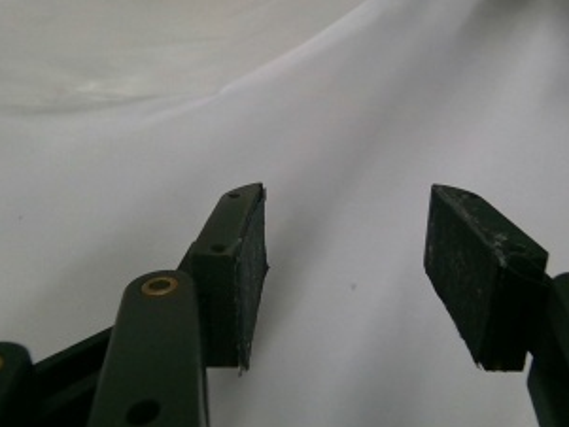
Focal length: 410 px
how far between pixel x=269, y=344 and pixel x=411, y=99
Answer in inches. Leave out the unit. 5.1
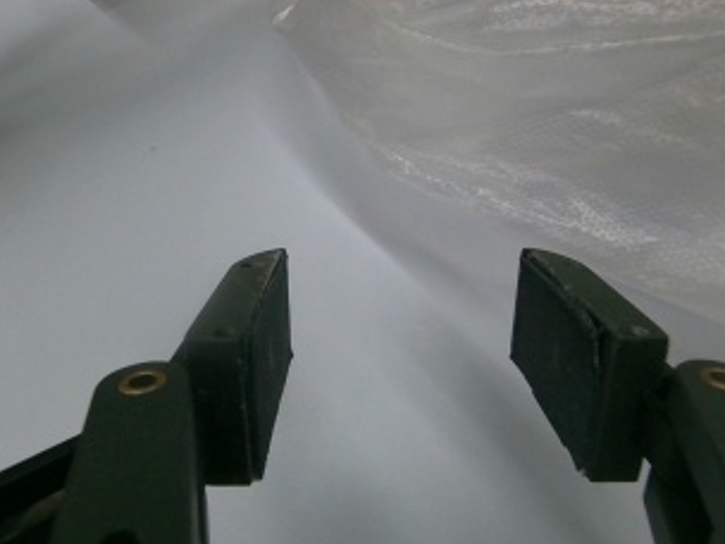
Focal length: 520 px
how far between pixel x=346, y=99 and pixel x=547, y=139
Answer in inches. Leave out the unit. 3.2
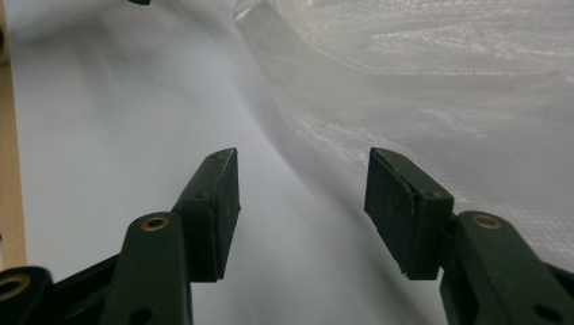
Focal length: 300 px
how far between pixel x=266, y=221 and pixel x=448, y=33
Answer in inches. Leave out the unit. 5.7
